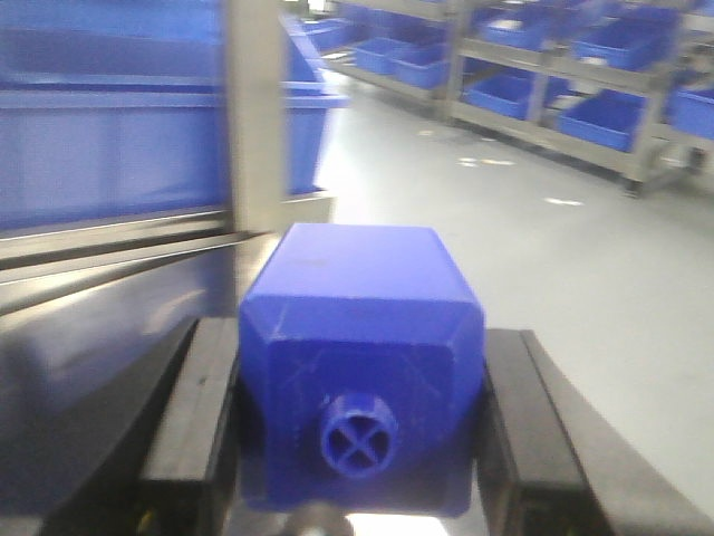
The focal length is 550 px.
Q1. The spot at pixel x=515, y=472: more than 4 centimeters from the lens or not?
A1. yes

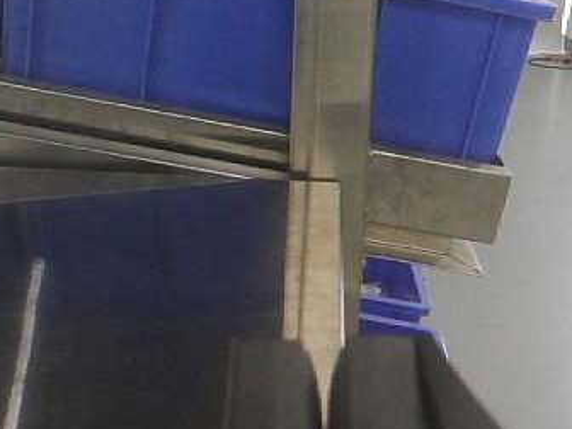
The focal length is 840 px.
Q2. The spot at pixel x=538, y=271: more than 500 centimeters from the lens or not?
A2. no

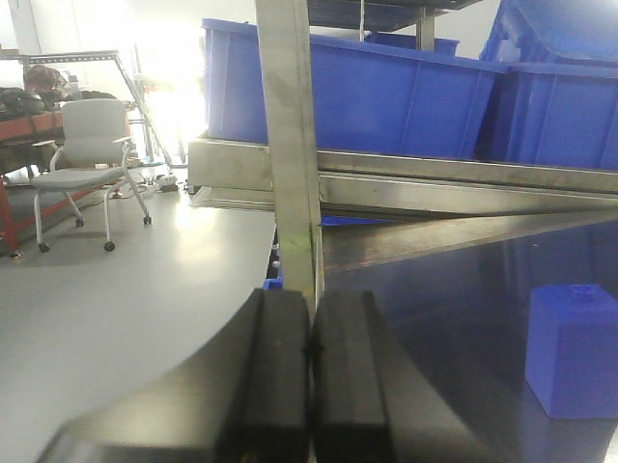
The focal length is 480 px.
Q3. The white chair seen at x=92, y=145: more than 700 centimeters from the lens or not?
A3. no

